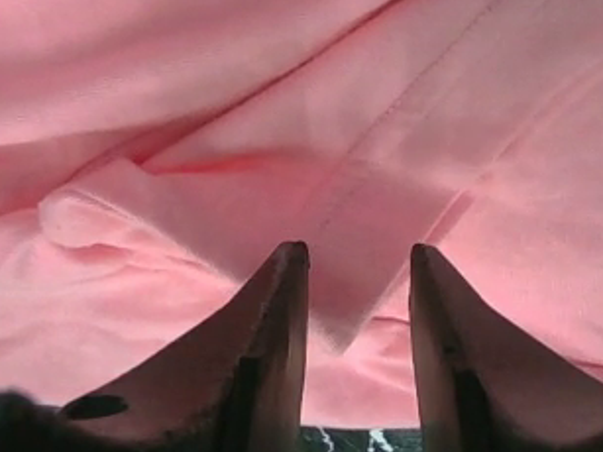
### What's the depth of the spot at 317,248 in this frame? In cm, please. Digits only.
16

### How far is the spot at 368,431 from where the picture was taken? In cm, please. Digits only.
26

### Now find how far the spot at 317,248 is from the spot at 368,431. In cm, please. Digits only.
12

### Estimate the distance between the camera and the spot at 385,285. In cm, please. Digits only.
16

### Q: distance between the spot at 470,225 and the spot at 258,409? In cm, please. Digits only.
9

